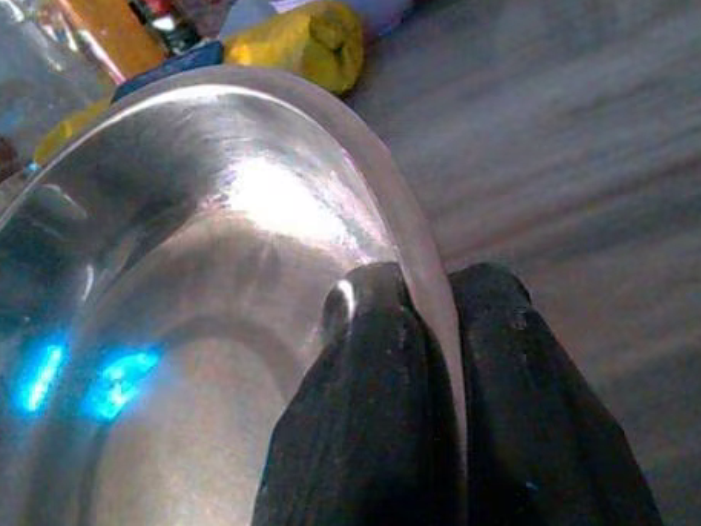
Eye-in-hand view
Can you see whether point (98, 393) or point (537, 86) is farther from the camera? point (537, 86)
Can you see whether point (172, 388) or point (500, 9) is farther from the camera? point (500, 9)
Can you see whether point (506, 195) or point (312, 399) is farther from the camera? point (506, 195)
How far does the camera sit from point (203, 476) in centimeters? 13.9
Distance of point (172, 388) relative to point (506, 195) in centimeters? 14.3
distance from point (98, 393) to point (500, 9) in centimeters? 35.7
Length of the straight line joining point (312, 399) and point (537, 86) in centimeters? 26.5
